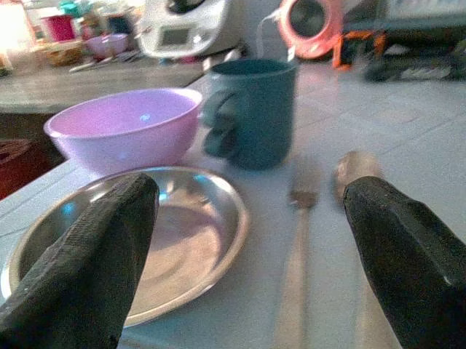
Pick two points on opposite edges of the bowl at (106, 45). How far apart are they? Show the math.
Physical size: about 12.7 cm
Endpoints: (90, 50), (127, 40)
Size in pixels = sqrt((127 - 90)^2 + (50 - 40)^2) = 38 px
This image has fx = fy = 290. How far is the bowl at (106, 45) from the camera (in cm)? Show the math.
Distance from the camera = focal length * physical size / size in pixels = 290 * 12.7 / 38 = 96.9 cm
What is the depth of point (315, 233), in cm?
19.7
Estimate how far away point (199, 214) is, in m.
0.208
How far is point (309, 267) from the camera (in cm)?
17.2
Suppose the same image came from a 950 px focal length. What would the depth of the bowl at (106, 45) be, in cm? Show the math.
Distance from the camera = focal length * physical size / size in pixels = 950 * 12.7 / 38 = 317.5 cm
